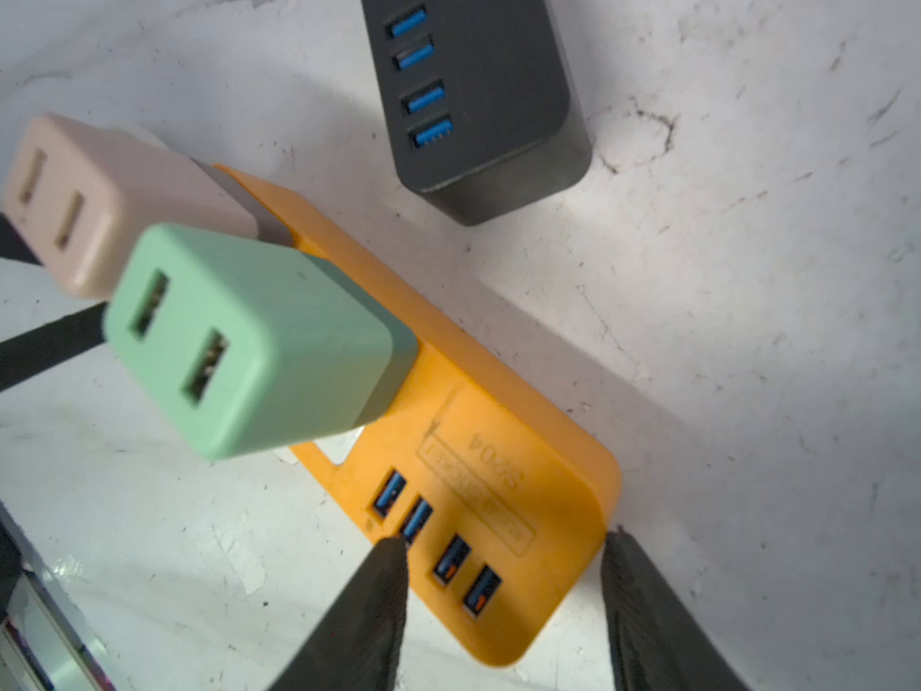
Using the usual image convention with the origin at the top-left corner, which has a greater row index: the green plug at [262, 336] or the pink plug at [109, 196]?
The green plug.

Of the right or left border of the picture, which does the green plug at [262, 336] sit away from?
Right.

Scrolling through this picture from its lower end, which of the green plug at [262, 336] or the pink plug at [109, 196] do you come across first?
The green plug.

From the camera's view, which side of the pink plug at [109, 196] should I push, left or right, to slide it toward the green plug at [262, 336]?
Left.

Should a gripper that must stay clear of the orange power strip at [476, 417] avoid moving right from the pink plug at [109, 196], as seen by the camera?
Yes.

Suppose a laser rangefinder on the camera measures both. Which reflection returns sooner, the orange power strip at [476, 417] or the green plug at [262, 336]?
The green plug.

